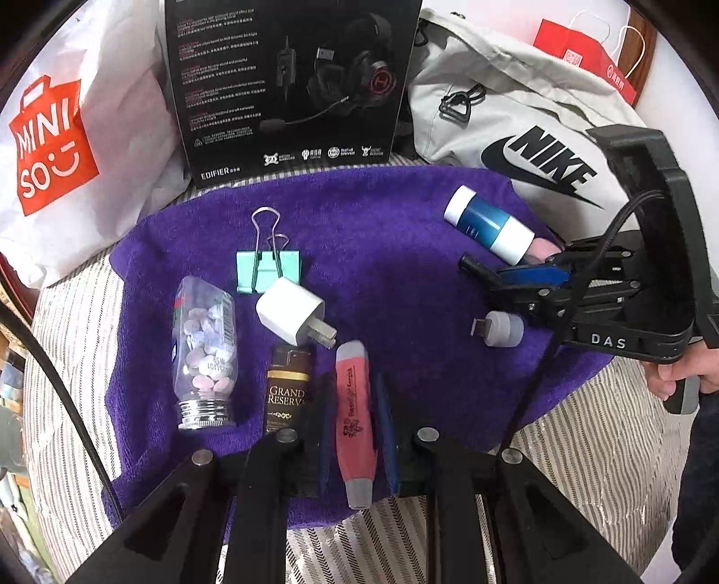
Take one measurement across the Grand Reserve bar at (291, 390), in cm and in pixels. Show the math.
True size ≈ 2.1 cm
Endpoints: (266, 388), (307, 392)
Size in pixels = √((307 - 266)² + (392 - 388)²) = 41 px
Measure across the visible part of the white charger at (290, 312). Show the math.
True size ≈ 4.5 cm
Endpoints: (261, 295), (334, 338)
Size in pixels = √((334 - 261)² + (338 - 295)²) = 85 px
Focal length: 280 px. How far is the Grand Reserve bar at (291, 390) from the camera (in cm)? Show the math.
Depth = focal length × true size / size in pixels = 280 × 2.1 / 41 = 14.3 cm
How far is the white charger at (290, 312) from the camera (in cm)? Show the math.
Depth = focal length × true size / size in pixels = 280 × 4.5 / 85 = 14.8 cm
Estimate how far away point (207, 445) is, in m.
0.122
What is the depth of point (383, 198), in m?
0.217
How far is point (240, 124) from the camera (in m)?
0.187
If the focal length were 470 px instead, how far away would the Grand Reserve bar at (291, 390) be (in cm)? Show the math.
Depth = focal length × true size / size in pixels = 470 × 2.1 / 41 = 24.1 cm
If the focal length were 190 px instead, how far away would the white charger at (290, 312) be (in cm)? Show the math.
Depth = focal length × true size / size in pixels = 190 × 4.5 / 85 = 10.1 cm
